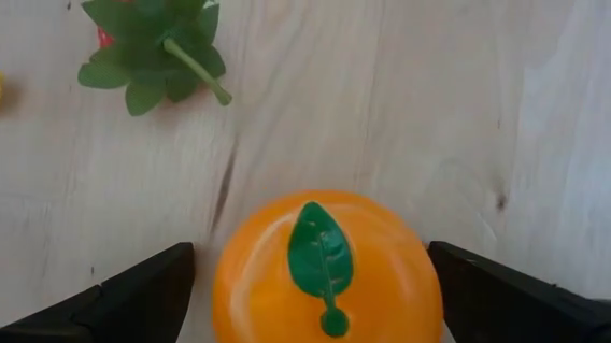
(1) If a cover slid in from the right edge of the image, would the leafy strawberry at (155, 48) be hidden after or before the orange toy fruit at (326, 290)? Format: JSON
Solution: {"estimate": "after"}
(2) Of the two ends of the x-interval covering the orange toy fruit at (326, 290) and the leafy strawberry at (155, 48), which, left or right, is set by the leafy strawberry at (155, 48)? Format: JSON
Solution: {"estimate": "left"}
